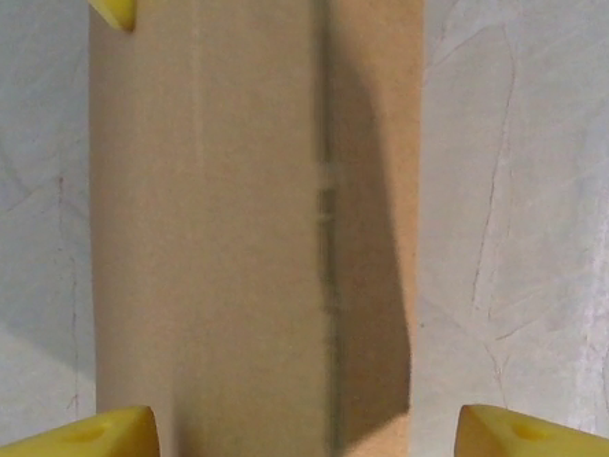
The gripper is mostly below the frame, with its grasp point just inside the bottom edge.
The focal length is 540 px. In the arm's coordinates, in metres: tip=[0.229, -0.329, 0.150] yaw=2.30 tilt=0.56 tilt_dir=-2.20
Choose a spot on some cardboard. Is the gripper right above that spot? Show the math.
Cardboard: pixel (299, 37)
Going straight down, the gripper lands at: (346, 347)
Error right in the picture ≈ 0.003 m
Error up in the picture ≈ 0.059 m
Picture right, in the arm's axes = (cos(yaw), sin(yaw)) = (cos(2.30), sin(2.30)) = (-0.666, 0.746)
Picture up, in the arm's axes = (-sin(yaw), cos(yaw)) = (-0.746, -0.666)
Move = error right × picture right + error up × picture up = 0.003 × (-0.666, 0.746) + 0.059 × (-0.746, -0.666) = (-0.046, -0.037) m
Goal = tip + move = (0.229, -0.329) + (-0.046, -0.037) = (0.183, -0.366) m
Length of the move = √((-0.046)² + (-0.037)²) = 0.059 m
Lined up (within 0.02 m)? 0.059 ≥ 0.02, so no
